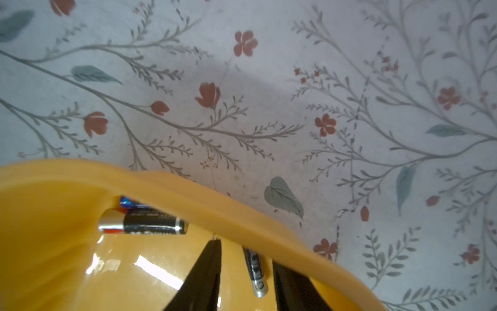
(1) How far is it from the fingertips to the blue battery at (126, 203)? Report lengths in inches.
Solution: About 3.0 inches from the blue battery at (126, 203).
